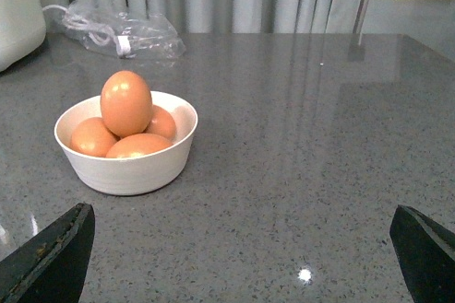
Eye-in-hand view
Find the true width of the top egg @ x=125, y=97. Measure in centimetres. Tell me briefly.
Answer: Roughly 4.0 centimetres.
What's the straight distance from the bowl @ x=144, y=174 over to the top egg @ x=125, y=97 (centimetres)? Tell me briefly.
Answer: Somewhere around 6.2 centimetres.
